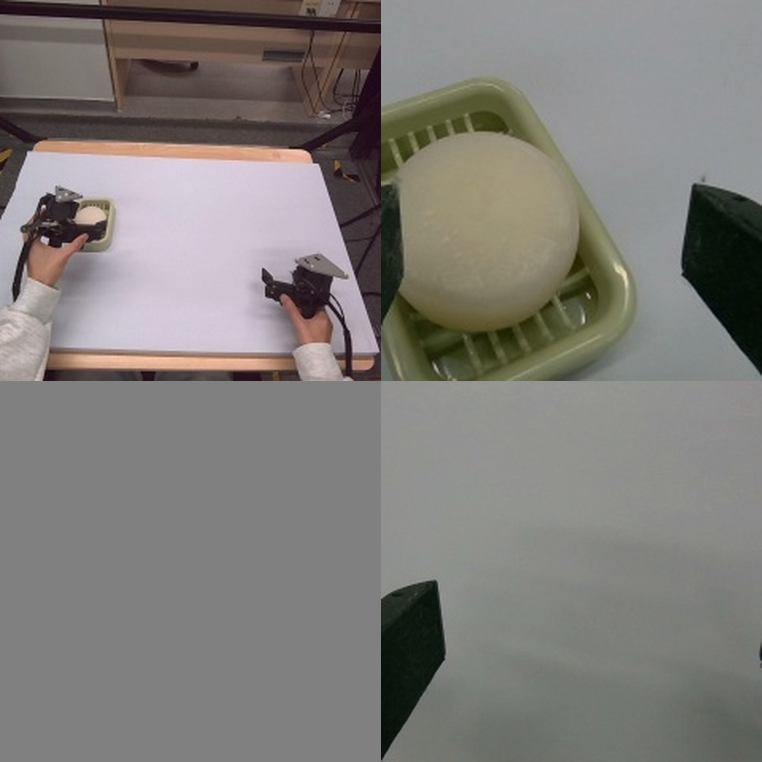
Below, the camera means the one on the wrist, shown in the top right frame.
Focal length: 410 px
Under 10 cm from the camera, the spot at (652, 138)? no
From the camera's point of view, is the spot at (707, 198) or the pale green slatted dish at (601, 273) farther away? The more distant is the pale green slatted dish at (601, 273).
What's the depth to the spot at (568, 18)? The spot at (568, 18) sits about 25.1 cm away.
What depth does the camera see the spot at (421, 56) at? I'd estimate 22.0 cm.
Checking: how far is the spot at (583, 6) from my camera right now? Estimated at 25.8 cm.
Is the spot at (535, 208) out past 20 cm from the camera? no
